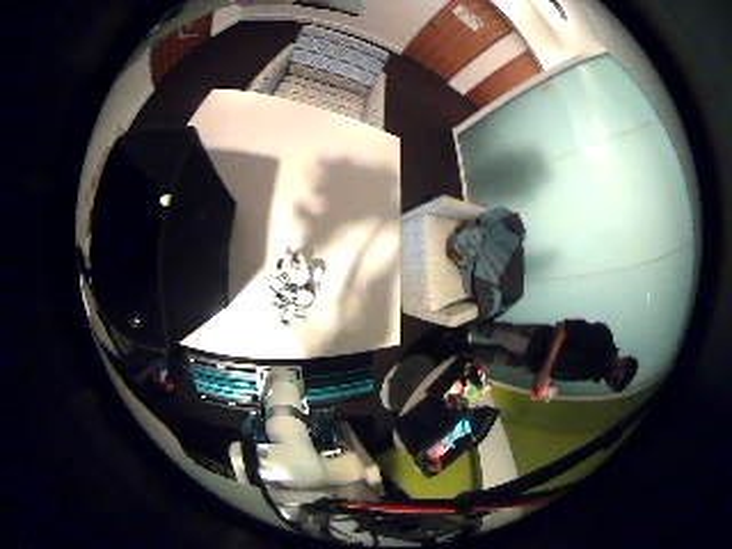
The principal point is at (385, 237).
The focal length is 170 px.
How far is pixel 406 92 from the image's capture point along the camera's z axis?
7.189 feet

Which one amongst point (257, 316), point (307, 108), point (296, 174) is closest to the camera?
point (257, 316)

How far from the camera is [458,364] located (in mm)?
917

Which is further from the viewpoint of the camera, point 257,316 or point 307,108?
point 307,108

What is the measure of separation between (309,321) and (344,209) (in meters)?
0.334

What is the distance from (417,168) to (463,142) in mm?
1186

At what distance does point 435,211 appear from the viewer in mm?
1134

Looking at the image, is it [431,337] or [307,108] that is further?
[431,337]

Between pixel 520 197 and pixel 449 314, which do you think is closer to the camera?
pixel 449 314

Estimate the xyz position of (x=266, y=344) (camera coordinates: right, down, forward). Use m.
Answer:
(-0.305, 0.280, 0.324)

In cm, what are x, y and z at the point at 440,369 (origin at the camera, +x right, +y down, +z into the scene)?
(35.5, 90.8, 92.2)

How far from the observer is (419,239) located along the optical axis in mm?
1162

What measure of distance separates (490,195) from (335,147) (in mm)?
2093

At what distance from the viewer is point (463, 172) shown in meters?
2.343

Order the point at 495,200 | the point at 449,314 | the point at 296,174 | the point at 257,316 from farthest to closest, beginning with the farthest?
the point at 495,200, the point at 449,314, the point at 296,174, the point at 257,316

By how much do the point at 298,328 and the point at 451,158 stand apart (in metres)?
2.654

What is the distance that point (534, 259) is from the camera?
1437mm

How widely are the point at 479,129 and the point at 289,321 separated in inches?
115.80

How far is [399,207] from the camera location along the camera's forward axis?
620mm

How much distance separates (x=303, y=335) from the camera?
0.379 meters

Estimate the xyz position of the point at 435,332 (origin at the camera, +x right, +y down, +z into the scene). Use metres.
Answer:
(0.497, 1.016, 1.563)

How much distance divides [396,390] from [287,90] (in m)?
2.495

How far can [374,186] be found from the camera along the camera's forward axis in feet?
1.905
